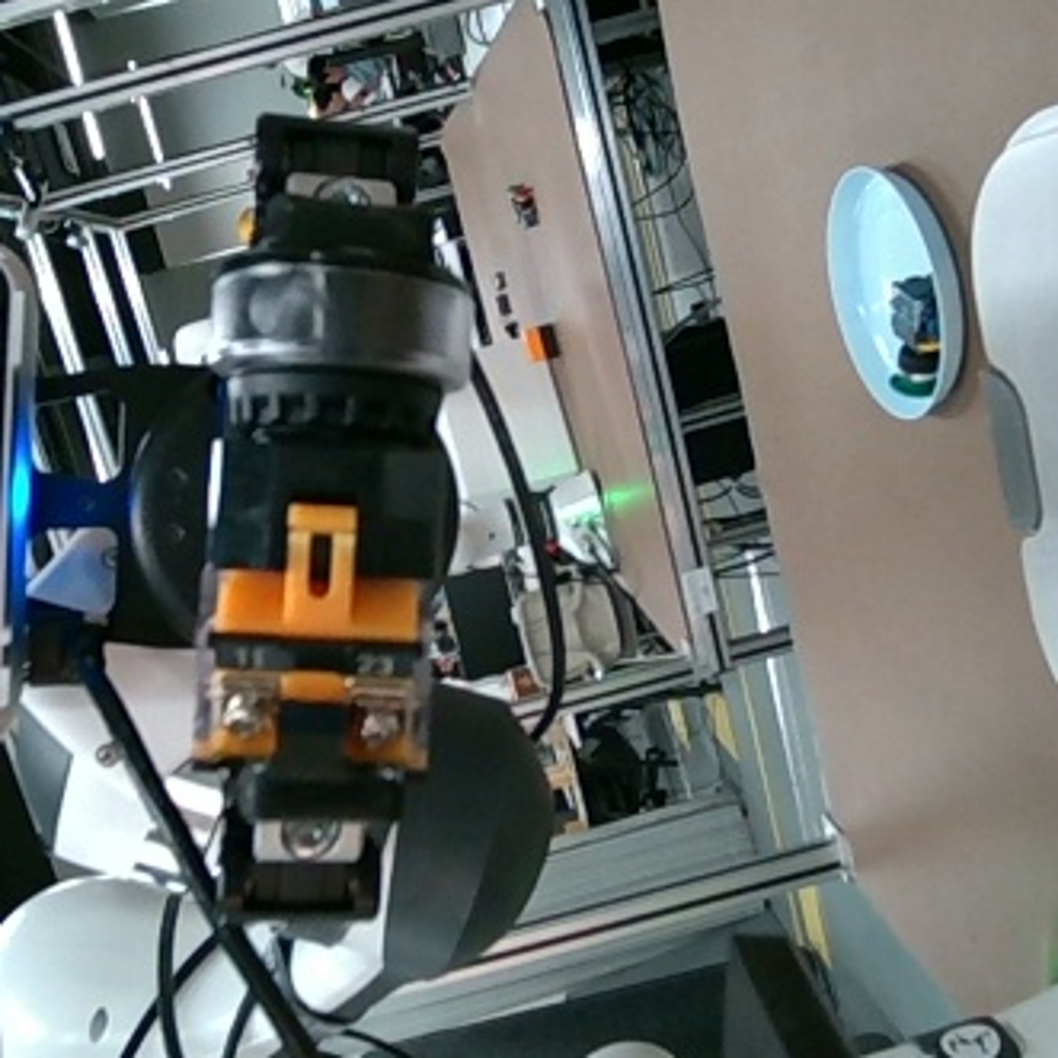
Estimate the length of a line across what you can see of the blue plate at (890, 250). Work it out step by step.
True span ≈ 17.4 cm
Edges: (875, 170), (916, 416)
Apparent span = √((916 - 875)² + (416 - 170)²) = 249 px
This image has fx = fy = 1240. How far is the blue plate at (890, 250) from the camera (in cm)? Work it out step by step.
Distance from the camera = focal length · true span / apparent span = 1240 · 17.4 / 249 = 86.7 cm
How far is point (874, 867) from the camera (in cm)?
130.3
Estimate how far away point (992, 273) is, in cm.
44.0
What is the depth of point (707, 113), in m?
1.269
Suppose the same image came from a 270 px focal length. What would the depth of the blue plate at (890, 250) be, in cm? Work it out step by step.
Distance from the camera = focal length · true span / apparent span = 270 · 17.4 / 249 = 18.9 cm
